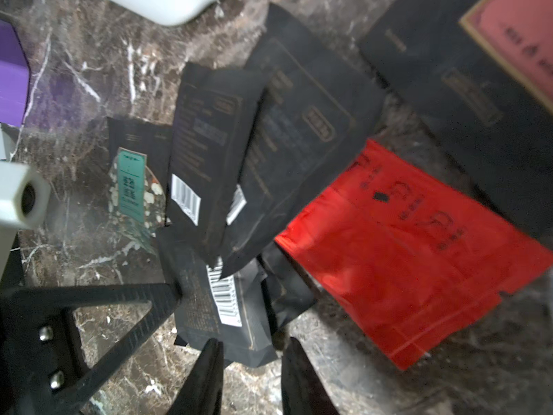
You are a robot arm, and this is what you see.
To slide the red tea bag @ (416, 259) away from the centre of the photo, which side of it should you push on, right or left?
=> Left
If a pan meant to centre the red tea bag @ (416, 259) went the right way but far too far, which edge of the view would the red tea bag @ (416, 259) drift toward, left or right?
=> Left
